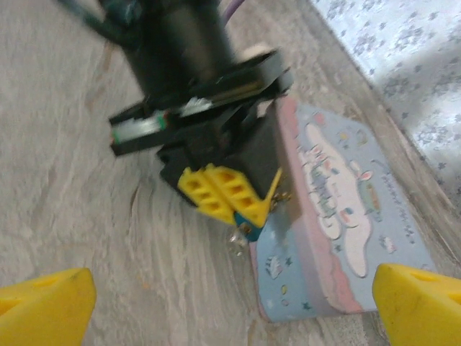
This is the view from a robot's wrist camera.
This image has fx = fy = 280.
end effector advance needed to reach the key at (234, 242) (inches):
4.6
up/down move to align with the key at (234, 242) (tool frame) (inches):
3.2 down
